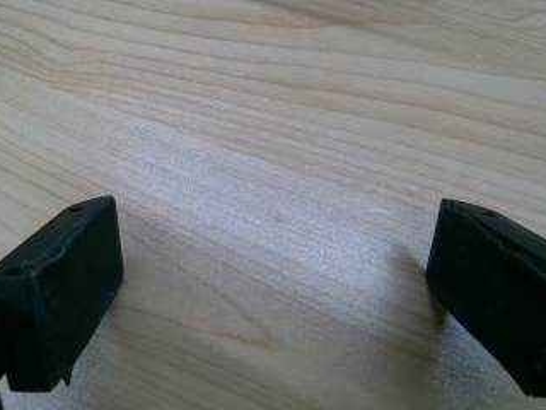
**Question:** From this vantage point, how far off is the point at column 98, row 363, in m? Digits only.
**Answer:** 0.087

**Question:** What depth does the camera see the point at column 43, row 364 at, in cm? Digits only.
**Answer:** 5.9

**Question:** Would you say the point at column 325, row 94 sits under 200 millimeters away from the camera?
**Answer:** Yes

